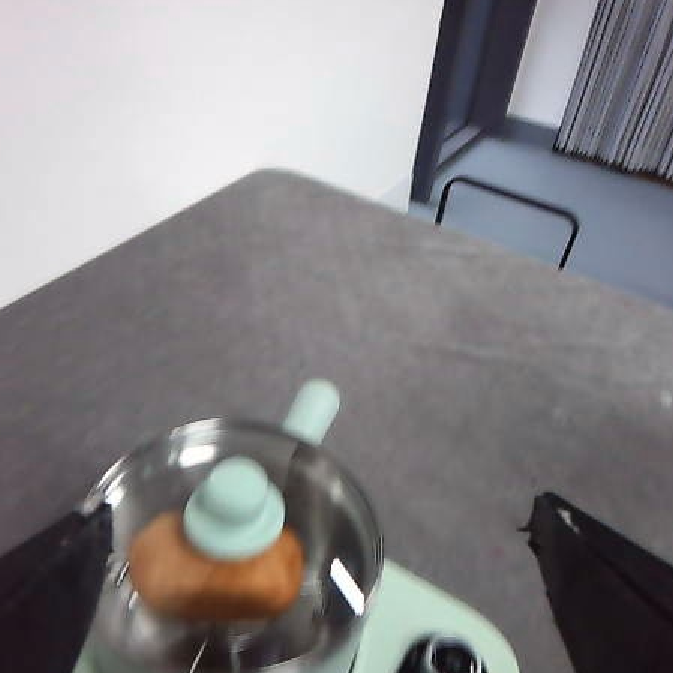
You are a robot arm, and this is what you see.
hmm, the pot at <224, 586>... left of my hand or right?
left
How far must you still advance to be level with the pot at <224, 586>? (Unit: millimetres) Just the number.
171
